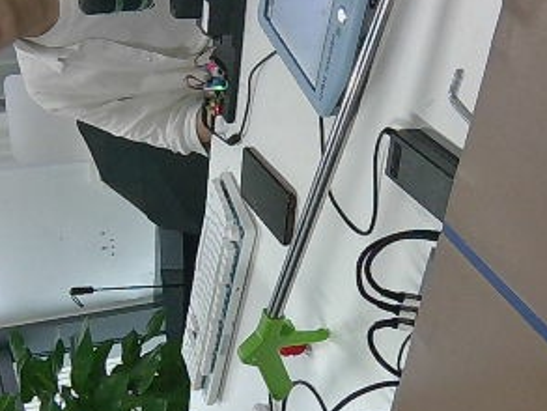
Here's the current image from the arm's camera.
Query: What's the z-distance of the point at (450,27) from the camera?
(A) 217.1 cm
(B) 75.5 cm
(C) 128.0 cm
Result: B
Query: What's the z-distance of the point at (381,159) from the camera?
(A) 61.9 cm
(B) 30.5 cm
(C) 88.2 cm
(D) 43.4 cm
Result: C
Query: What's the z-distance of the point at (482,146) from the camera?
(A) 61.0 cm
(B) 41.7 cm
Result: A
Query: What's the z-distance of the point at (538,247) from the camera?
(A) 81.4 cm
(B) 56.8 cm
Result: B
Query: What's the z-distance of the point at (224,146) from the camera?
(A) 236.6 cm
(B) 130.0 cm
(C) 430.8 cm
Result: B
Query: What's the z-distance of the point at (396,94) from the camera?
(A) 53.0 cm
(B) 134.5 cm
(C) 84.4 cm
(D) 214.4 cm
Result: C
